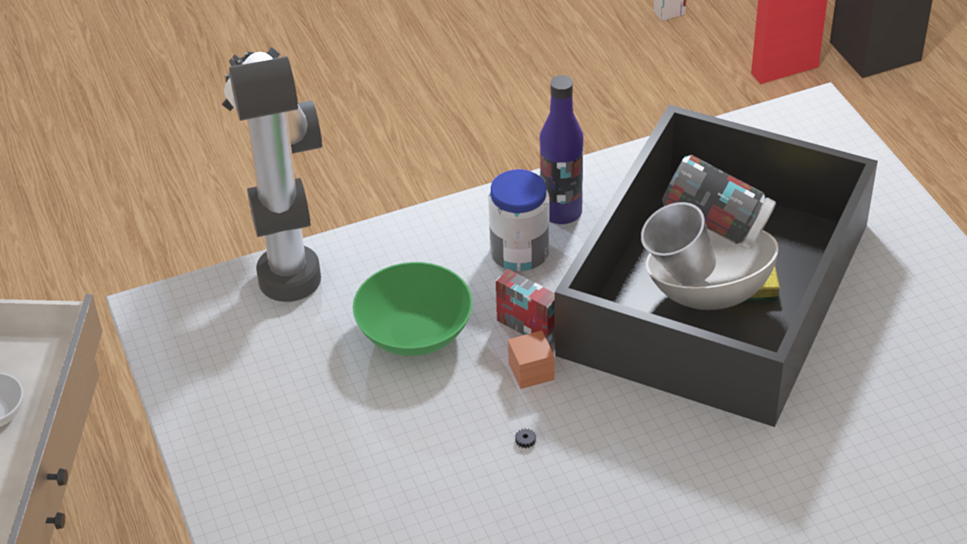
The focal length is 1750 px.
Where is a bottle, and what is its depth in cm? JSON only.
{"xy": [562, 154], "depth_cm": 237.4}
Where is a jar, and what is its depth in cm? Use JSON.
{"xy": [519, 220], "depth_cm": 232.7}
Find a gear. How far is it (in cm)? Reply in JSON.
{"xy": [525, 438], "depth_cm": 218.2}
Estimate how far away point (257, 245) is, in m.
3.619
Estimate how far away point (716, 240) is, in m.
2.360
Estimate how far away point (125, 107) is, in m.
3.950
